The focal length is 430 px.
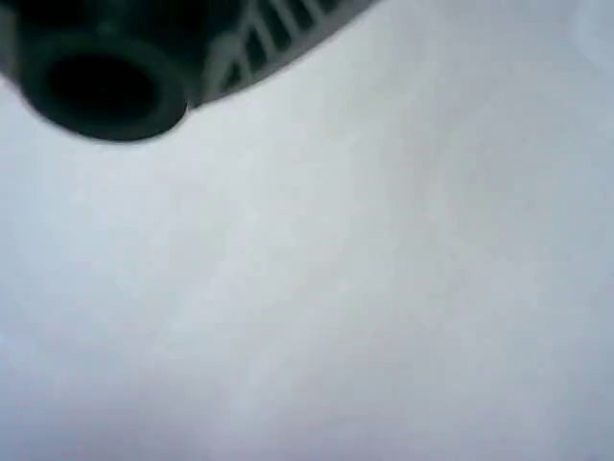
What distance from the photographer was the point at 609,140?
0.195 m

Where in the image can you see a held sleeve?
(101,91)
